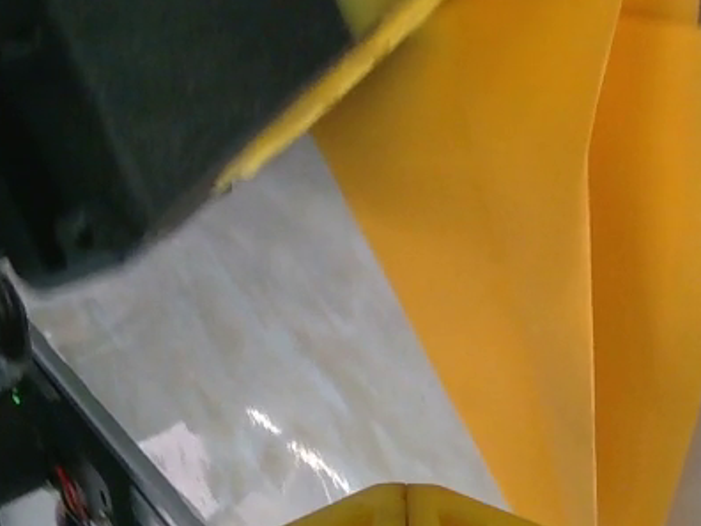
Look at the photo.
nearer the camera, the spot at (475,519) or the spot at (666,440) ... spot at (475,519)
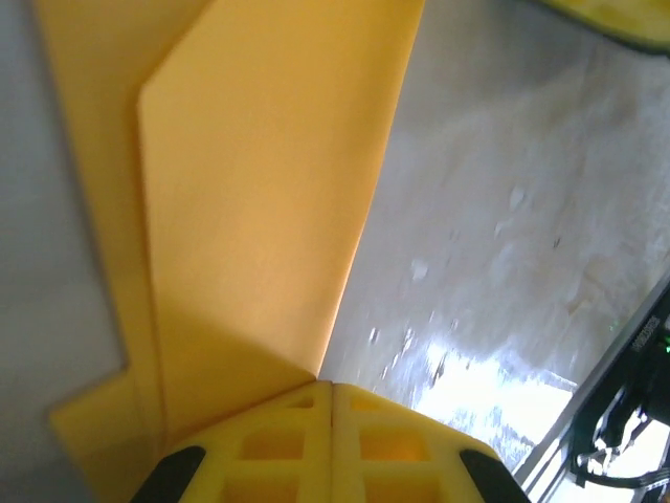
nearer the camera, the spot at (280,430) or the spot at (482,129) ... spot at (280,430)
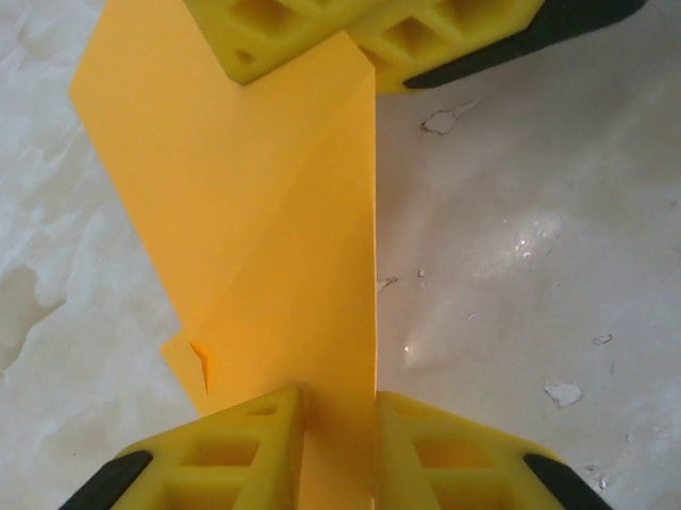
nearer the camera, the spot at (643,489) or the spot at (499,457) ... spot at (499,457)
